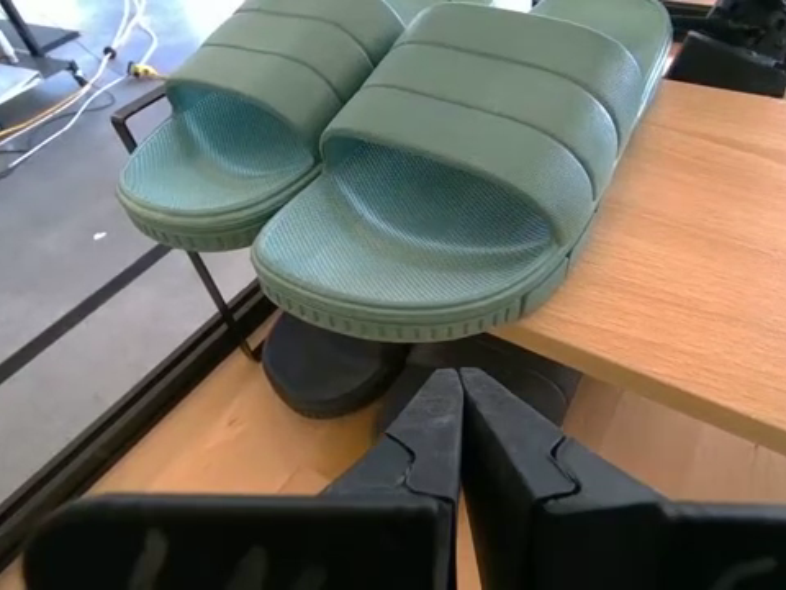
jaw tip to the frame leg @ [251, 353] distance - 28.3 cm.
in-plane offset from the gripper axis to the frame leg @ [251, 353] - Left by 12.1 cm, down by 10.4 cm.
